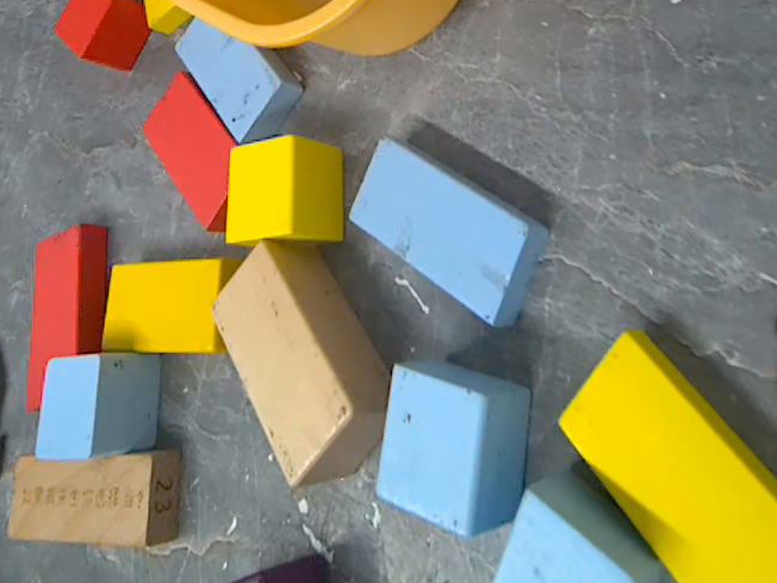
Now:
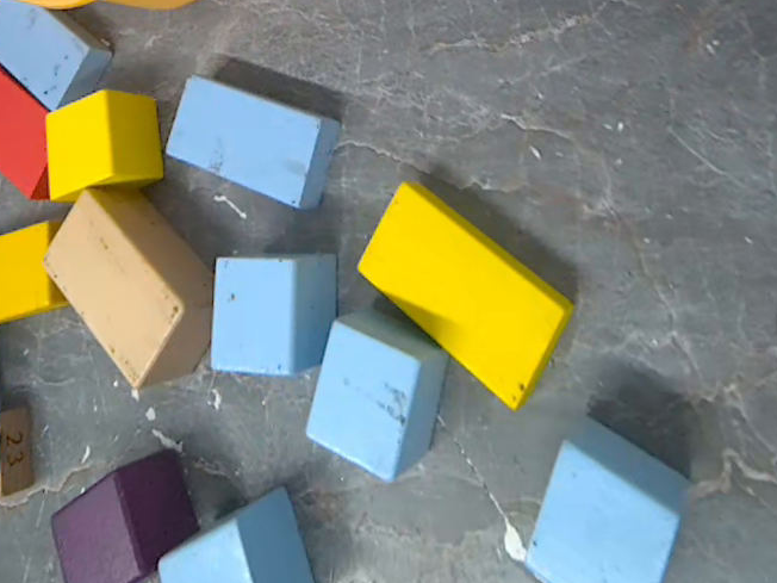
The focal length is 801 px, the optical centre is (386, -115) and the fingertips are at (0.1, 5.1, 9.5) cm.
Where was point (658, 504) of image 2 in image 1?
out of view
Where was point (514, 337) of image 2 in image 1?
[756, 580]
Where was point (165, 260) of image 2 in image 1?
[336, 343]
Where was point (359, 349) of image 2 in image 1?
[556, 537]
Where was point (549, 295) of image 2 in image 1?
out of view
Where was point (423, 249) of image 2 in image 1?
[644, 423]
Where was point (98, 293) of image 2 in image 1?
[262, 361]
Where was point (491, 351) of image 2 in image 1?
out of view
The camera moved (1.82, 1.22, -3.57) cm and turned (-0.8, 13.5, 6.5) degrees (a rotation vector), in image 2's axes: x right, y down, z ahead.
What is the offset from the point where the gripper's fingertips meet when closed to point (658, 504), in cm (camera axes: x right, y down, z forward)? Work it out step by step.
In image 1: out of view, so can't triangulate
Depth by eye ≈ 19.5 cm
Right of the camera ≈ 6.7 cm
Down from the camera ≈ 14.1 cm
Offset = (right, down, depth) - fingertips = (6.7, 14.1, 19.5) - (0.1, 5.1, 9.5) = (6.6, 9.0, 10.0) cm
Is that point where the fingertips would close? no
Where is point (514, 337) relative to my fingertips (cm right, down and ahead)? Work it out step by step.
In image 1: (756, 580)
Lens distortion: small
Corrected for the turn = (756, 580) rotated by (0.8, -13.5, -6.5) degrees = (610, 472)
Disparity in y = 472 - 337 = 135 px
Pixels from centre = 472 - (-115) = 587 px
Depth = (focal length * move down - pixels from centre * move ahead) / disparity = (801 * 1.22 - 587 * (-3.57)) / 135 = (977.22 - (-2095.59)) / 135 = 3072.81 / 135 = 22.8 cm
Right of the camera ≈ 3.7 cm
Down from the camera ≈ 12.0 cm
Offset = (right, down, depth) - fingertips = (3.7, 12.0, 22.8) - (0.1, 5.1, 9.5) = (3.6, 6.9, 13.3) cm
Is that point where the fingertips would close? no
